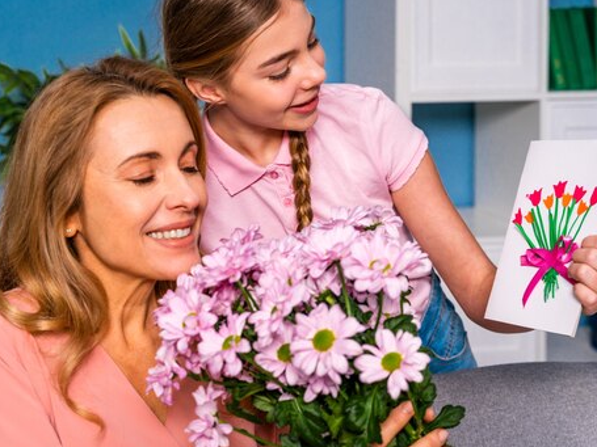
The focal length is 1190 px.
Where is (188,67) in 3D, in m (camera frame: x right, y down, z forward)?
(-0.19, -0.27, 2.04)

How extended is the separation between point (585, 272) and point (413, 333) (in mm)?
393

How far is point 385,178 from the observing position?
214cm

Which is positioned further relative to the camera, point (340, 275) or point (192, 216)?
point (192, 216)

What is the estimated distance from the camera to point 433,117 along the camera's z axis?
4039mm

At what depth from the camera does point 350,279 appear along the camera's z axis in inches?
51.9

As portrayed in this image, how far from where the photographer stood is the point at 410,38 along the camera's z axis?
3.50m

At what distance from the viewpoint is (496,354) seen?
3.71 meters

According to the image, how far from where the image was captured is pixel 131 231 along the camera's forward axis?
1687mm

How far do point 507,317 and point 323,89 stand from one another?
2.25ft

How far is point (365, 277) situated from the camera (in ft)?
4.14

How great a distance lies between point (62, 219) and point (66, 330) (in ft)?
0.54

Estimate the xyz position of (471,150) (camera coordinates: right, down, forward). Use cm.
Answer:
(59, -25, 409)

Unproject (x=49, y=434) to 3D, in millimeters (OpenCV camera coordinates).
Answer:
(-330, 280, 1572)

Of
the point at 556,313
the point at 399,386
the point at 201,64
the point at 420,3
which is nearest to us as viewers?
the point at 399,386

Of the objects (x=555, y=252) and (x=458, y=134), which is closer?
(x=555, y=252)

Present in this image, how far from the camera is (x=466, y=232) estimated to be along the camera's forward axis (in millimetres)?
2083

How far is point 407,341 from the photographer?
124cm

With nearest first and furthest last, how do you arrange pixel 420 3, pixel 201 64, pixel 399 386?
pixel 399 386, pixel 201 64, pixel 420 3

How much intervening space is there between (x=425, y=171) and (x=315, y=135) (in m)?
0.21

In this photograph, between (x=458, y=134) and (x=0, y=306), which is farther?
(x=458, y=134)

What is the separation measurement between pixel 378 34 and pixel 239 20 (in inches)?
68.8

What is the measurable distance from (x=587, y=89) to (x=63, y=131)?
2.47 metres
